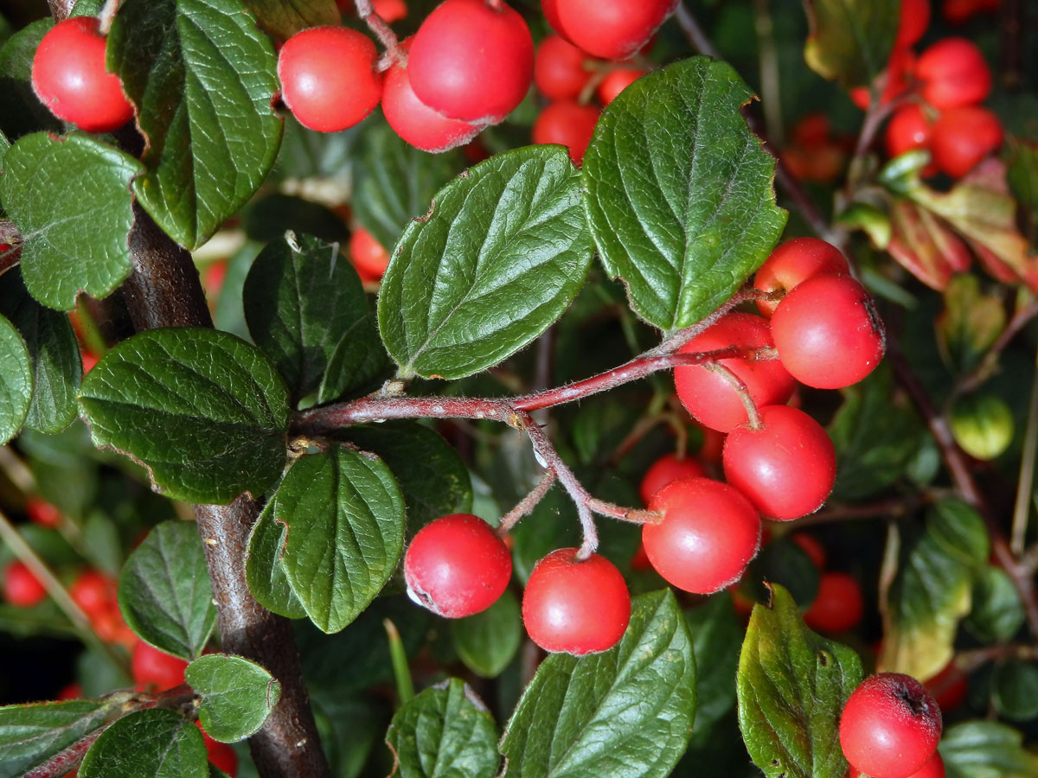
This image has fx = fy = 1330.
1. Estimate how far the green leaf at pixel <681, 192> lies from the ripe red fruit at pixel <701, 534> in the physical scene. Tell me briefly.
About 0.025 m, straight-line.
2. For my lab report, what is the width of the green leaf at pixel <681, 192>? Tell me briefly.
Something like 0.013 m.
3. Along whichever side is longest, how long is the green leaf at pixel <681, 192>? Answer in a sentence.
That's around 0.019 m.
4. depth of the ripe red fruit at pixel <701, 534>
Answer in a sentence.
The ripe red fruit at pixel <701, 534> sits about 0.094 m away.
